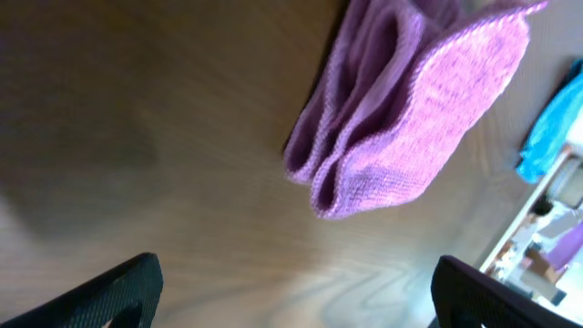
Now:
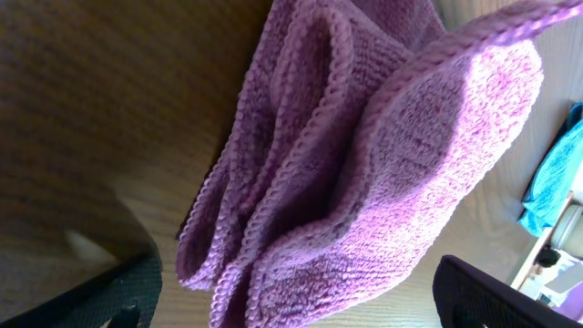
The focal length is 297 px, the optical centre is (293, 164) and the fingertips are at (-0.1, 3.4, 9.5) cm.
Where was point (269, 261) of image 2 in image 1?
[347, 161]
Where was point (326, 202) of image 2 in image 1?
[381, 124]
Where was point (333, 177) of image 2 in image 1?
[386, 108]
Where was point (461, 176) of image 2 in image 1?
[465, 114]
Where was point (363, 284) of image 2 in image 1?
[393, 191]
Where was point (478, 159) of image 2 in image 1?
[478, 101]
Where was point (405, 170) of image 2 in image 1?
[429, 107]
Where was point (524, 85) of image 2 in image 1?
[514, 45]
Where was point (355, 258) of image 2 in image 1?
[388, 173]
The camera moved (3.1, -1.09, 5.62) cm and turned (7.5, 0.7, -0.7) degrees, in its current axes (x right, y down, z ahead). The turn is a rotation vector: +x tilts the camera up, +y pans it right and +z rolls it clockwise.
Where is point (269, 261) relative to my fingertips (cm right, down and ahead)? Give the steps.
Match in image 1: (347, 161)
Lens distortion: small
Corrected for the turn = (347, 161) rotated by (-7.5, -0.7, 0.7) degrees = (343, 201)
Disparity in x = 343 − 269 = 74 px
Pixels from centre = 343 − 293 = 50 px
Depth = (focal length × move right − pixels from centre × move ahead) ÷ disparity = (297 × 3.1 − 50 × 5.62) ÷ 74 = (920.7 − 281) ÷ 74 = 639.7 ÷ 74 = 8.6 cm
Right of the camera = (x − centre x) × depth ÷ focal length = (269 − 293) × 8.6 ÷ 297 = -0.7 cm
Down from the camera = (y − centre y) × depth ÷ focal length = (261 − 164) × 8.6 ÷ 297 = 2.8 cm
From the fingertips = (right, down, depth) − fingertips = (-0.7, 2.8, 8.6) − (-0.1, 3.4, 9.5) = (-0.6, -0.6, -0.9) cm
Between the fingers? yes
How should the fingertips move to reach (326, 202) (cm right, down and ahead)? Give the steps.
Match in image 1: (381, 124)
Lens distortion: small
Corrected for the turn = (381, 124) rotated by (-7.5, -0.7, 0.7) degrees = (377, 164)
Disparity in x = 377 − 326 = 51 px
Pixels from centre = 377 − 293 = 84 px
Depth = (focal length × move right − pixels from centre × move ahead) ÷ disparity = (297 × 3.1 − 84 × 5.62) ÷ 51 = (920.7 − 472.08) ÷ 51 = 448.62 ÷ 51 = 8.8 cm
Right of the camera = (x − centre x) × depth ÷ focal length = (326 − 293) × 8.8 ÷ 297 = 1.0 cm
Down from the camera = (y − centre y) × depth ÷ focal length = (202 − 164) × 8.8 ÷ 297 = 1.1 cm
From the fingertips = (right, down, depth) − fingertips = (1.0, 1.1, 8.8) − (-0.1, 3.4, 9.5) = (1.1, -2.3, -0.7) cm
Between the fingers? no
